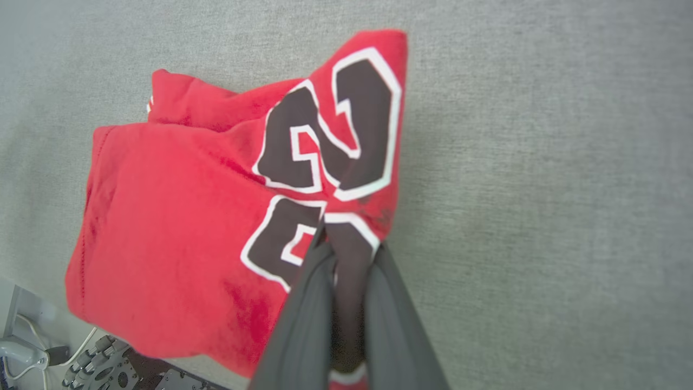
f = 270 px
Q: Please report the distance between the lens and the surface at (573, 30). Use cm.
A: 13.0
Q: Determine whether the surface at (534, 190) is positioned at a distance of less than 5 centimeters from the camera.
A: no
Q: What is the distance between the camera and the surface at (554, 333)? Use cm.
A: 11.7
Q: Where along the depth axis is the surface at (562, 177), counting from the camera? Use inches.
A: 4.8
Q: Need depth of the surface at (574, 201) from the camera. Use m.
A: 0.120
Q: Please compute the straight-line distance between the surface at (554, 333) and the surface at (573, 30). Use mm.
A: 151
